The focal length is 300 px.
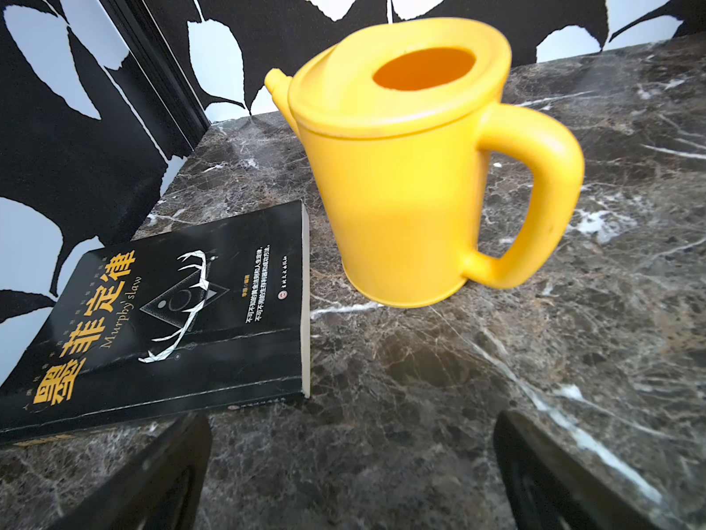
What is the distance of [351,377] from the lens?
0.171 meters

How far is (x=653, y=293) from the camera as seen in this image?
16.3 cm

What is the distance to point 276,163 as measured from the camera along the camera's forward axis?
0.329 metres

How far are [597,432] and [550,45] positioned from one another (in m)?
0.384

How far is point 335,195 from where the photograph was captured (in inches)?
5.57

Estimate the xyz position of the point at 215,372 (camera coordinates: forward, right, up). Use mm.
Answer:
(171, -79, -58)

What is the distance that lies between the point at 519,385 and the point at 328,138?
0.468 ft

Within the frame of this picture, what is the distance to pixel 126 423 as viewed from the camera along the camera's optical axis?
17.2cm

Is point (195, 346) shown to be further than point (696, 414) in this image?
Yes

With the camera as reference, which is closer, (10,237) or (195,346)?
(195,346)

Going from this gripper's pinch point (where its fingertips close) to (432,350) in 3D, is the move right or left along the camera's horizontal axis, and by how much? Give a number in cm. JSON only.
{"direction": "right", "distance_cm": 4.6}

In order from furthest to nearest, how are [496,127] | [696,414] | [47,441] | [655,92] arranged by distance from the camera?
[655,92] > [47,441] > [696,414] > [496,127]

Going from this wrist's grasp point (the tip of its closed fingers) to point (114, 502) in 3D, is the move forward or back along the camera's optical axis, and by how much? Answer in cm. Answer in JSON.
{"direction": "back", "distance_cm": 3.4}

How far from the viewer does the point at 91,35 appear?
30.7 cm

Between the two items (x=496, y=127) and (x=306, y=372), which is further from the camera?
(x=306, y=372)

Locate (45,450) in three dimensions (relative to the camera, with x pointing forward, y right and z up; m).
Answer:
(0.182, -0.189, -0.107)

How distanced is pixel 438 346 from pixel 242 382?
0.368 ft

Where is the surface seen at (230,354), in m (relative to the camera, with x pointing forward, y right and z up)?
(0.175, -0.072, -0.049)

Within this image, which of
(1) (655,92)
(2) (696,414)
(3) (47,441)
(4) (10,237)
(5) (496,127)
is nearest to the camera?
(5) (496,127)

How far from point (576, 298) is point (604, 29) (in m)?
0.334

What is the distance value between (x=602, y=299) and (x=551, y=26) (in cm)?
31.6

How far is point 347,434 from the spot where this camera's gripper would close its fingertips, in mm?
66

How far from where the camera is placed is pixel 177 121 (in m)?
0.408

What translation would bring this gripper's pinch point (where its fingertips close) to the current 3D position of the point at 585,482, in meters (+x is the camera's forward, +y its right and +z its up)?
(-0.031, 0.051, 0.004)

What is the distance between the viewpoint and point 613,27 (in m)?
0.319

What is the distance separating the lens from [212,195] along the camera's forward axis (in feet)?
1.039

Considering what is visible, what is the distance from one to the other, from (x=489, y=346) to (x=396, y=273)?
0.063 metres
